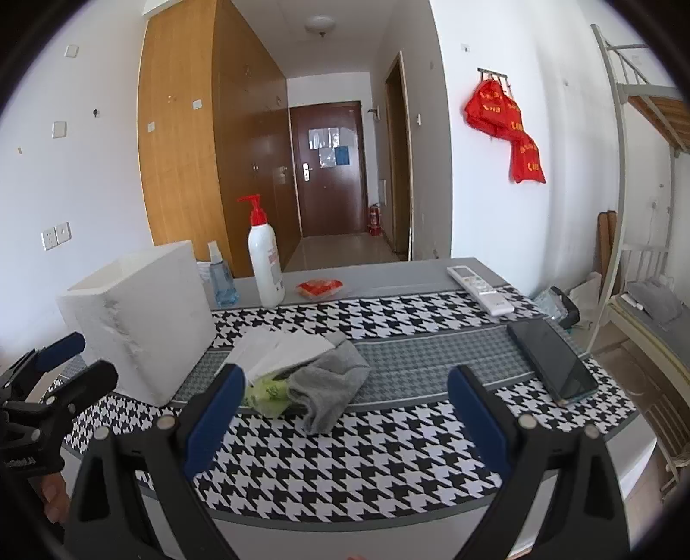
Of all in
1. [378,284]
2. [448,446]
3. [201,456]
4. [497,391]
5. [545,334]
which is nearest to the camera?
[201,456]

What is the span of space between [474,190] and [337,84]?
10.268 feet

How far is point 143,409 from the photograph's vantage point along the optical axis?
0.785ft

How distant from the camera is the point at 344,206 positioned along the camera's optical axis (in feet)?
12.415

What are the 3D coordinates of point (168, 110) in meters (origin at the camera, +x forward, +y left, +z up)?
(1.024, 1.062, 1.097)

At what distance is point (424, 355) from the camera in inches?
12.44

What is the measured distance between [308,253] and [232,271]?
178.0 cm

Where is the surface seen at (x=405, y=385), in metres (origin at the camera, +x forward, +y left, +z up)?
(0.275, -0.066, -0.102)

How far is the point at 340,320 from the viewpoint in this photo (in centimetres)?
40.9

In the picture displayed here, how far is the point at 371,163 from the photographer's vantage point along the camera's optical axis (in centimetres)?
350.6

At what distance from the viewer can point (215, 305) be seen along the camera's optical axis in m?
0.493

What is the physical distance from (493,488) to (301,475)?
0.163 metres

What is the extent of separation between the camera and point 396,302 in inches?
17.52

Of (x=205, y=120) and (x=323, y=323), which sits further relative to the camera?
(x=205, y=120)

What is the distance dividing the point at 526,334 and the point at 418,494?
0.864ft

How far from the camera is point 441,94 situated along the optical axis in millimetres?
1060

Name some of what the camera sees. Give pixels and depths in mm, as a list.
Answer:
- phone (551, 360): 249 mm
- table (387, 465): 189 mm

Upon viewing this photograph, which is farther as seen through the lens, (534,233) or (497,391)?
(534,233)
